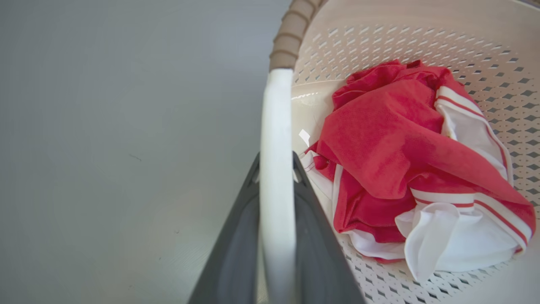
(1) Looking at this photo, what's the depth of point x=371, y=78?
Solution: roughly 21.1 centimeters
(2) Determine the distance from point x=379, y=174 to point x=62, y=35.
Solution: roughly 42.5 centimeters
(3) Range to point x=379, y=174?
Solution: roughly 17.6 centimeters
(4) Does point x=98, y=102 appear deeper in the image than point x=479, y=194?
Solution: yes
